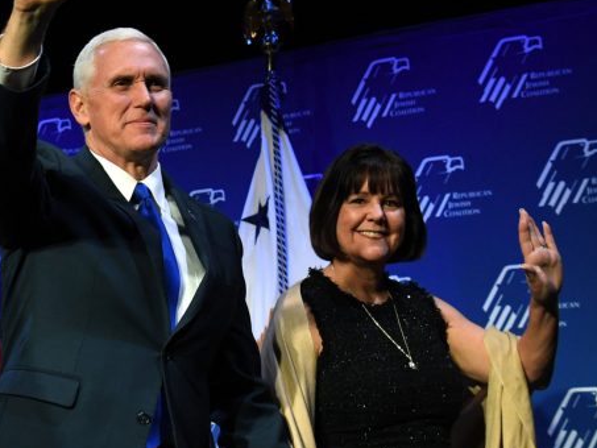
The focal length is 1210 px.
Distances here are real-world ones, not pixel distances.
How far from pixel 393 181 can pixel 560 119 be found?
1.30 m

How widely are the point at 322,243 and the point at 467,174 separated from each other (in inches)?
52.5

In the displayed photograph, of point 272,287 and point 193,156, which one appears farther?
point 193,156

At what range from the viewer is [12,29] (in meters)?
1.78

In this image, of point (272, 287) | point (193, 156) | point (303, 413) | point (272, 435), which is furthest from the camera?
point (193, 156)

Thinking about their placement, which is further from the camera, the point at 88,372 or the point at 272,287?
the point at 272,287

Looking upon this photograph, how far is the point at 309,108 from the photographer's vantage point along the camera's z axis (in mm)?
4541

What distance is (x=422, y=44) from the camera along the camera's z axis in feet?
14.4

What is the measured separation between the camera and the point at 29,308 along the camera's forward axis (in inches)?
79.3

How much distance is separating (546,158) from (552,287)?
1330 mm

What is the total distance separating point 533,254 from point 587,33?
59.9 inches

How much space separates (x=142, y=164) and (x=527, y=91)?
2241 mm

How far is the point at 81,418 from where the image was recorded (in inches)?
76.1

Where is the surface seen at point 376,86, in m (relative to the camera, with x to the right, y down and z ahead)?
(0.28, -0.50, 4.45)

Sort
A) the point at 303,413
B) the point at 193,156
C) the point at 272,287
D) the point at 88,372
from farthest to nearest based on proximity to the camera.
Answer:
the point at 193,156 → the point at 272,287 → the point at 303,413 → the point at 88,372

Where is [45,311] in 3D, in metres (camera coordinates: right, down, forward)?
(-0.42, 0.15, 2.00)

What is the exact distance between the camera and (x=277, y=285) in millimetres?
3978

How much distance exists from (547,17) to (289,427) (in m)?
2.02

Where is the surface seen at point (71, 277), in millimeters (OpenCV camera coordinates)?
(-380, 89, 2008)

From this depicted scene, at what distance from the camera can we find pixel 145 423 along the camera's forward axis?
6.40 ft

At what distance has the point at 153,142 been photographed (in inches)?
87.0

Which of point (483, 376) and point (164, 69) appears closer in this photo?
point (164, 69)

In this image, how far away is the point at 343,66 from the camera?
14.8 ft
